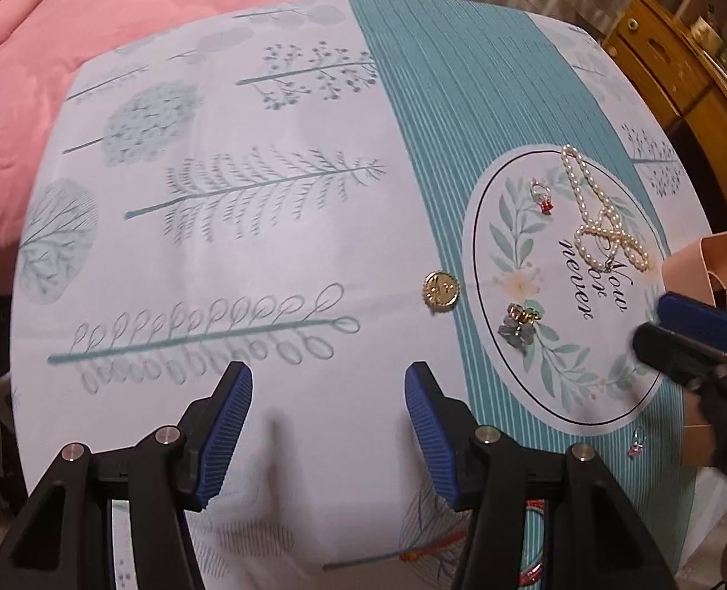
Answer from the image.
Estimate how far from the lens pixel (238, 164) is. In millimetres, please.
188 millimetres
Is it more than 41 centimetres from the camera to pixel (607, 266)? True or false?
False
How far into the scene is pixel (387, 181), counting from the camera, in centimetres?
19.3 centimetres
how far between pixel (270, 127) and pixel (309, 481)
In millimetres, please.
209 millimetres
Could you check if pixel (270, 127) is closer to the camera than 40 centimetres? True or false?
True
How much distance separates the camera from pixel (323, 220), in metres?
0.183 metres
